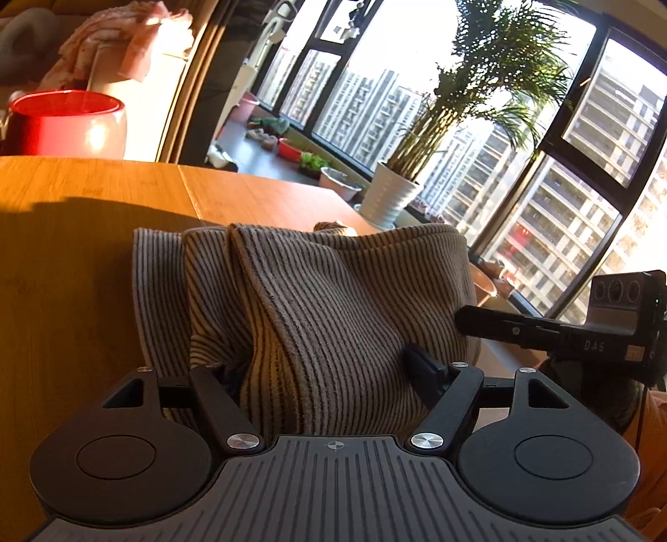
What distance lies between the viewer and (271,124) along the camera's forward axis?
115.42 inches

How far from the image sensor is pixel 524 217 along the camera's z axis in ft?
5.533

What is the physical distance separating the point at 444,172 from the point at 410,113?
0.602 meters

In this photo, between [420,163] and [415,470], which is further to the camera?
[420,163]

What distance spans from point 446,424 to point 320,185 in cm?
229.9

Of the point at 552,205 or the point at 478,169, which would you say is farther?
the point at 478,169

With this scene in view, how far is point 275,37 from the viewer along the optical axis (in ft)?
4.438

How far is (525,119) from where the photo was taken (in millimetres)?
1486

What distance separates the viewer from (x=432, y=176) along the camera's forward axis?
2.087 m

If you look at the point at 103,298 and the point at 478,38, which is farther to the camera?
the point at 478,38

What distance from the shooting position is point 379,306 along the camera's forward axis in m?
0.151

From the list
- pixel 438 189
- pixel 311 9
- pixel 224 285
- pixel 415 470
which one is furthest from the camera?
pixel 311 9

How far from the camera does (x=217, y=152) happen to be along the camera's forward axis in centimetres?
165.7

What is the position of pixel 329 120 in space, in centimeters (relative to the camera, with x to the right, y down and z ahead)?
(-3.7, -148.6, 274.6)

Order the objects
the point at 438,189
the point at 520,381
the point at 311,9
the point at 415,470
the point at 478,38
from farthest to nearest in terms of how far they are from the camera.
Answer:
the point at 311,9
the point at 438,189
the point at 478,38
the point at 520,381
the point at 415,470

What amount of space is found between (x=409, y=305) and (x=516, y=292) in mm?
1964

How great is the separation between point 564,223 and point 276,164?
213.6cm

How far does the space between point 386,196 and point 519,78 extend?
1154 mm

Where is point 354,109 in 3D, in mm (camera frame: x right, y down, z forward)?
(191, -1497, 2534)

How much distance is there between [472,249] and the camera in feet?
6.322

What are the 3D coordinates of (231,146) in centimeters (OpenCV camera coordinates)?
(-82.4, -103.9, 226.6)

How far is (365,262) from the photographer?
0.158m

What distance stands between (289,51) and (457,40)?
2.305m
